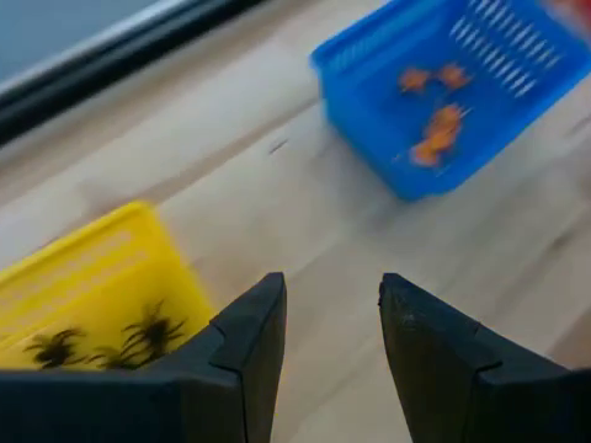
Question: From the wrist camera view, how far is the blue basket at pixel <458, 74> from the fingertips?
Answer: Estimated at 25.3 centimetres.

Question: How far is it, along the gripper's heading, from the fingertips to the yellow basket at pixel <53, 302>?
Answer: Approximately 9.0 centimetres.

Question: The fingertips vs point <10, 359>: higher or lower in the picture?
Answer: The fingertips are higher in the picture.

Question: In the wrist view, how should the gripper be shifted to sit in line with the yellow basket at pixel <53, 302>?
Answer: Slide 14.4 centimetres to the left and 5.7 centimetres down.

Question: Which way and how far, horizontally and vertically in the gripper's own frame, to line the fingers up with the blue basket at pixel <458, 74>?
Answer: Aligning the claw with the blue basket at pixel <458, 74> in gripper coordinates takes 10.7 centimetres to the right and 6.0 centimetres up.

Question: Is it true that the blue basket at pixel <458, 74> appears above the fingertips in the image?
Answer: Yes.

